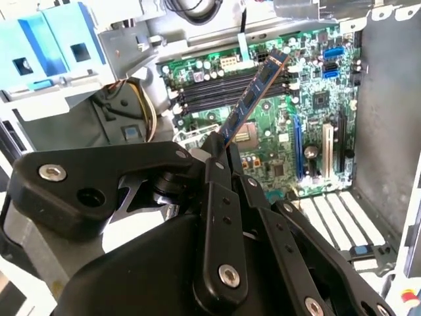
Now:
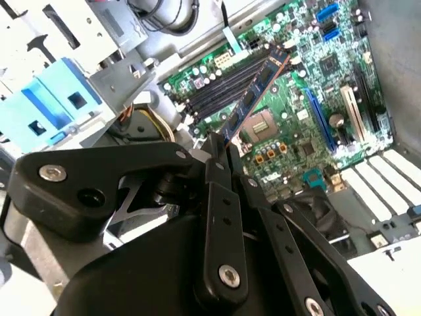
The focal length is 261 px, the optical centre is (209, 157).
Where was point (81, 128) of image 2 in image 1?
[73, 83]
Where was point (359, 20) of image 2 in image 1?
[357, 69]
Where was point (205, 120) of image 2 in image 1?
[192, 114]
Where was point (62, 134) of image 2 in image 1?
[48, 82]
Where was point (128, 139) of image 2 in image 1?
[107, 109]
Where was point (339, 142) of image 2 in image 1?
[307, 172]
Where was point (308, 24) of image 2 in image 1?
[314, 57]
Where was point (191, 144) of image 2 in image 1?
[171, 134]
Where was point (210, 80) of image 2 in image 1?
[210, 78]
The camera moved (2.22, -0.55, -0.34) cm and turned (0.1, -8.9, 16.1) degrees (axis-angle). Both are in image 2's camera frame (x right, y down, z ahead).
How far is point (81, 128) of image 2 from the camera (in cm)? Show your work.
In image 1: (73, 83)
Lens distortion: small
Without the rotation = (73, 83) rotated by (-0.1, 8.9, -16.1) degrees = (107, 121)
Shift in x = 107 − 81 = 26 px
Pixels from centre = 107 − 209 = -102 px
Depth = (focal length × move right − pixels from centre × move ahead) / shift = (261 × 2.22 − (-102) × (-0.34)) / 26 = (579.42 − 34.68) / 26 = 544.74 / 26 = 21.0 cm
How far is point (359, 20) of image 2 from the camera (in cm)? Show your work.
In image 1: (357, 69)
Lens distortion: small
Without the rotation = (357, 69) rotated by (-0.1, 8.9, -16.1) degrees = (381, 13)
Shift in x = 381 − 359 = 22 px
Pixels from centre = 381 − 209 = 172 px
Depth = (focal length × move right − pixels from centre × move ahead) / shift = (261 × 2.22 − 172 × (-0.34)) / 22 = (579.42 − (-58.48)) / 22 = 637.9 / 22 = 29.0 cm
